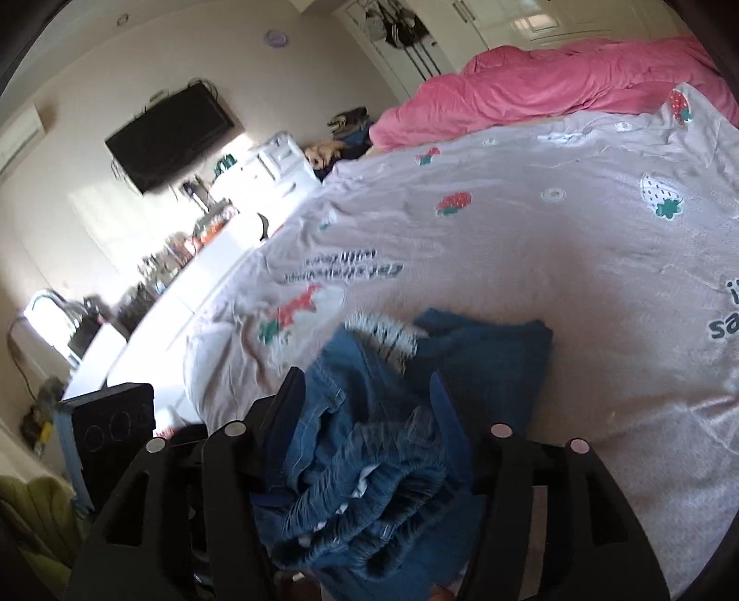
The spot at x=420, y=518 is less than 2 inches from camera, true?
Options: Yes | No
No
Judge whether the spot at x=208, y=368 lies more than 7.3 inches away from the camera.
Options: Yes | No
Yes
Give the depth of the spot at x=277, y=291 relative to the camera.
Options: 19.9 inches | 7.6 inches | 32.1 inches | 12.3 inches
19.9 inches
